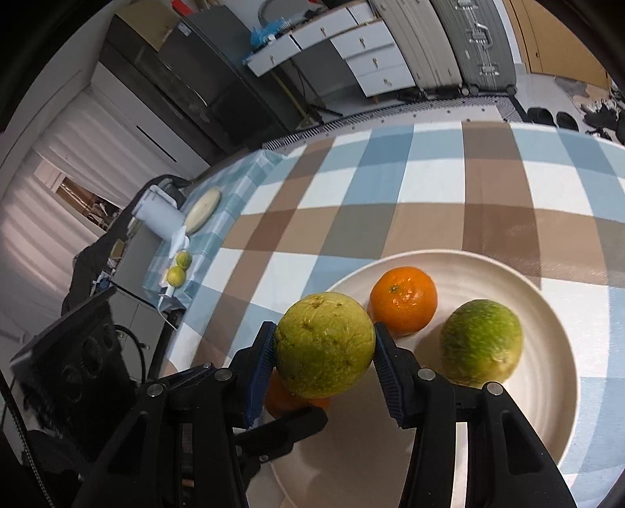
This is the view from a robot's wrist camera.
Along the camera's viewing axis, pixel (367,467) is 11.4cm out.
Pixel (210,88) sits 142.9cm from the camera.
The range from the camera to pixel (255,371) is 7.5cm.
Measured point to point, pixel (397,274) and pixel (491,153) are 18.7cm apart.
Behind pixel (397,274), at a greater camera distance, sits pixel (179,303), by 47.6cm.
